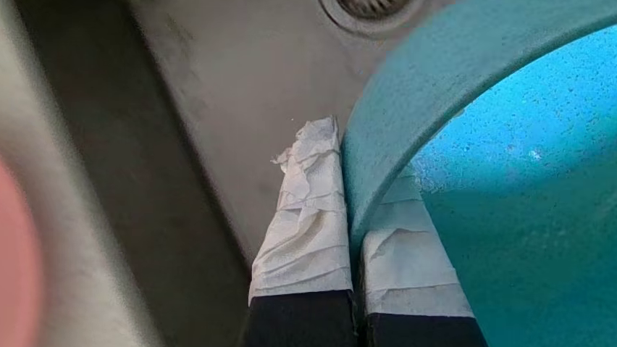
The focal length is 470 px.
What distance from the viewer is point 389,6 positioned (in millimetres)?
464

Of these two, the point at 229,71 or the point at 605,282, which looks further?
the point at 229,71

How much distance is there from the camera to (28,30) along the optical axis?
279 millimetres

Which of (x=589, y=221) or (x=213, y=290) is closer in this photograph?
(x=589, y=221)

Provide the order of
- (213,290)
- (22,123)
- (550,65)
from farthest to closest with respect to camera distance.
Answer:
(213,290) → (22,123) → (550,65)

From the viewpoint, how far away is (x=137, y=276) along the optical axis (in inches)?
10.72

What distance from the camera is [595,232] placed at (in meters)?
0.171

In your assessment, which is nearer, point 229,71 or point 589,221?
point 589,221

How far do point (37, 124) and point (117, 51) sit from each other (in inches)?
6.13

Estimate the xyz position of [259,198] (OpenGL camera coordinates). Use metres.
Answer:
(-0.048, -0.024, -0.463)

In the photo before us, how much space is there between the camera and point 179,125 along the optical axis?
0.465m

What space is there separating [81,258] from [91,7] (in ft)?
0.757

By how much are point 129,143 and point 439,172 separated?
0.252 meters

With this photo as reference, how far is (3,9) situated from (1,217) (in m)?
0.123

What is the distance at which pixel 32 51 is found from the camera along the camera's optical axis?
0.892 feet

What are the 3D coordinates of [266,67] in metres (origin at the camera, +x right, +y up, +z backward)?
(-0.043, 0.108, -0.472)

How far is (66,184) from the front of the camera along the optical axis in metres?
0.262

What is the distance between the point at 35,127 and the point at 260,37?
262 mm

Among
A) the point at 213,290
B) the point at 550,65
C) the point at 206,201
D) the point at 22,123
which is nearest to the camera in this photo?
the point at 550,65

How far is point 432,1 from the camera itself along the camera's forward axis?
46.1 cm

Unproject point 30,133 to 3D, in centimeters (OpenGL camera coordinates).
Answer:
(-16.0, 2.3, -26.3)

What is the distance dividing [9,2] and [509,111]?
286 millimetres

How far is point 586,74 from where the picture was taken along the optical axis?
14.9 centimetres
